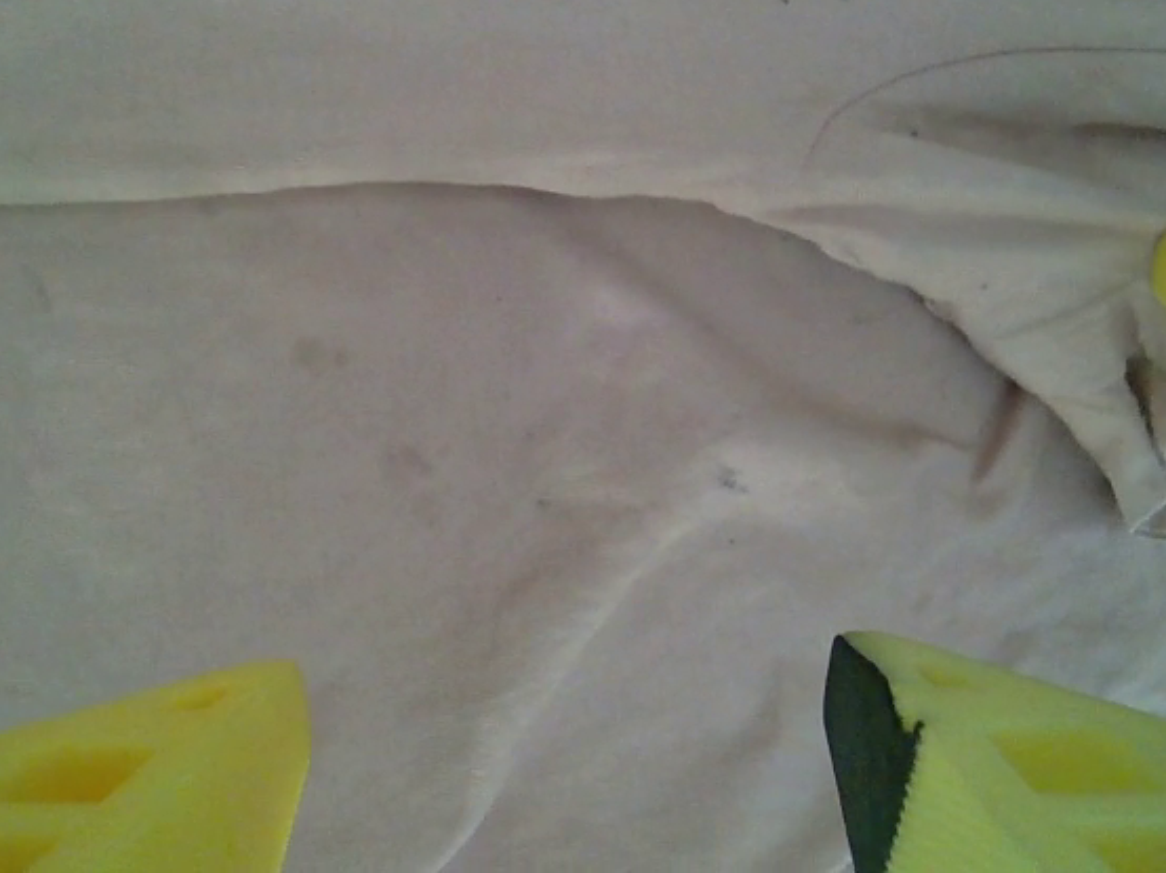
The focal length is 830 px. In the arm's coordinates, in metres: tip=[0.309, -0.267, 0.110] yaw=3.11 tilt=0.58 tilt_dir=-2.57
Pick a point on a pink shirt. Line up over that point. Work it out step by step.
Pink shirt: at (417, 453)
Going straight down, the gripper lands at: (357, 485)
Error right in the picture ≈ 0.013 m
Error up in the picture ≈ 0.005 m
Picture right, in the arm's axes = (cos(yaw), sin(yaw)) = (cos(3.11), sin(3.11)) = (-1.000, 0.032)
Picture up, in the arm's axes = (-sin(yaw), cos(yaw)) = (-0.032, -1.000)
Move = error right · picture right + error up · picture up = 0.013 · (-1.000, 0.032) + 0.005 · (-0.032, -1.000) = (-0.013, -0.005) m
New position = tip + move = (0.309, -0.267) + (-0.013, -0.005) = (0.296, -0.272) m
Distance to move = √((-0.013)² + (-0.005)²) = 0.014 m
Lined up before moving (within 0.02 m)? 0.014 < 0.02, so yes
